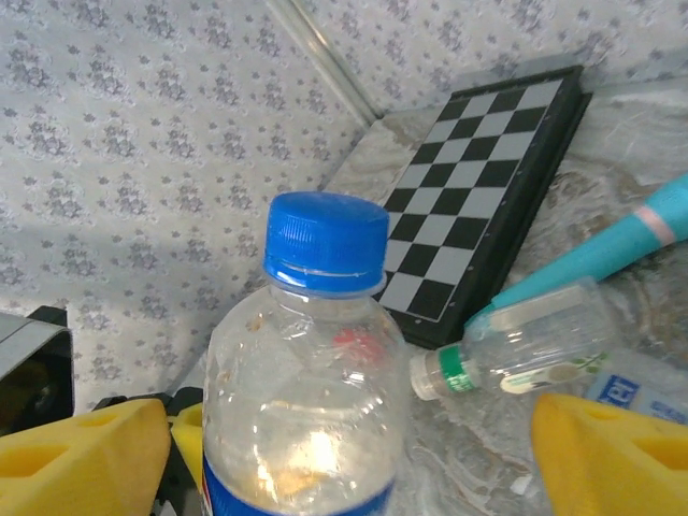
1. With the camera held level facing north, which way from centre lies the black-and-white checkerboard at pixel (484, 194), east or west?
a: west
b: east
b
2. To remove the teal wand at pixel (634, 242) from the shot by discarding one half, left or right, which half goes?
a: right
b: left
a
3. Which half of a mirrored copy of this photo contains the teal wand at pixel (634, 242), left or right?
a: left
b: right
a
